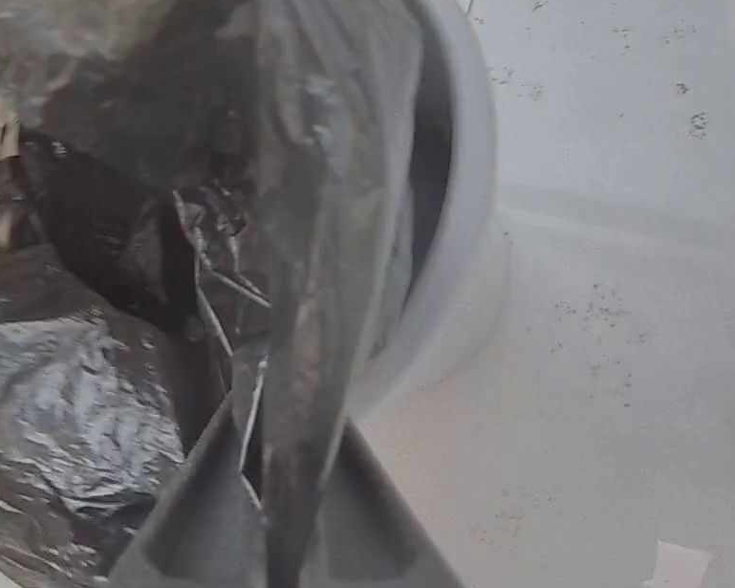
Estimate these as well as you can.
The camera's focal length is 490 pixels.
Operator: please estimate depth for pixel [687, 270]
Robot: About 31.0 centimetres
Operator: what depth is pixel [601, 126] at
Robot: About 34.0 centimetres
Operator: How far away does pixel [593, 514] sit from the point where this was shot?
Robot: About 31.6 centimetres
Operator: Depth estimate for pixel [512, 285], please.
Robot: About 35.5 centimetres
Operator: Pixel [461, 468] and pixel [512, 285]: distance?
Robot: About 12.9 centimetres
